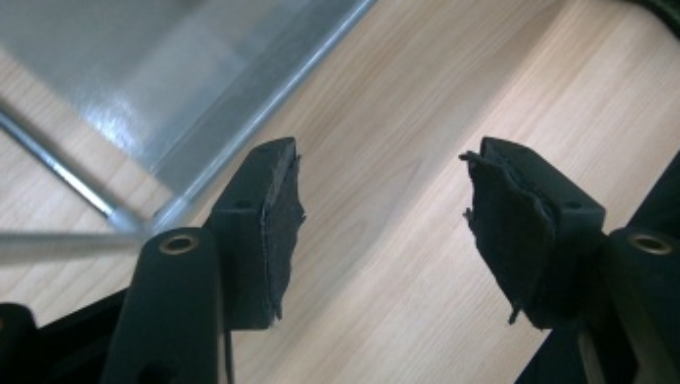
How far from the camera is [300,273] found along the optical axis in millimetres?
237

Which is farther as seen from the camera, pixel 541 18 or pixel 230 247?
pixel 541 18

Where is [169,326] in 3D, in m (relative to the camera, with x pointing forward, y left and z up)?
(0.060, 0.023, -0.018)

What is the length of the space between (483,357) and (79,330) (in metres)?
0.225

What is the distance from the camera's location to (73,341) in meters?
0.069

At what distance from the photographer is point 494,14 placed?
0.848ft

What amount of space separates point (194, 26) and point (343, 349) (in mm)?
199

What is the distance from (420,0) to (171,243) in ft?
0.756

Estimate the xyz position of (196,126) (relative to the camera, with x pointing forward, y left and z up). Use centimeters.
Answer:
(23.6, 7.8, 3.6)

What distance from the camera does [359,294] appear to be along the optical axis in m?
0.239

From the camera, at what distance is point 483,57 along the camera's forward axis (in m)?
0.255

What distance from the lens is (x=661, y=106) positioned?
0.265 meters

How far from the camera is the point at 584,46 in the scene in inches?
10.34

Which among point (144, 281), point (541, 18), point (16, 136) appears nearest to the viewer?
point (144, 281)

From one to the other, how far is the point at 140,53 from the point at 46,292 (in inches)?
5.32

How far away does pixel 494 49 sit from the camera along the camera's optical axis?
25.7cm

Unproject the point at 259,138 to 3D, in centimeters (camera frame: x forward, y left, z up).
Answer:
(24.0, 4.5, 3.0)

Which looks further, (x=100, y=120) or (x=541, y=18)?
(x=541, y=18)

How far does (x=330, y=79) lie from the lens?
0.807 feet

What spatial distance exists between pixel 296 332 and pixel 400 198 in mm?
94

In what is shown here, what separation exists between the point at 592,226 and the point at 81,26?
0.868 ft

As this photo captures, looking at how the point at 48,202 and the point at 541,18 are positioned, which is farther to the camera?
the point at 541,18

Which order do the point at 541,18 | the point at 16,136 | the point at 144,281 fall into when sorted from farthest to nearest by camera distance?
the point at 541,18 → the point at 16,136 → the point at 144,281
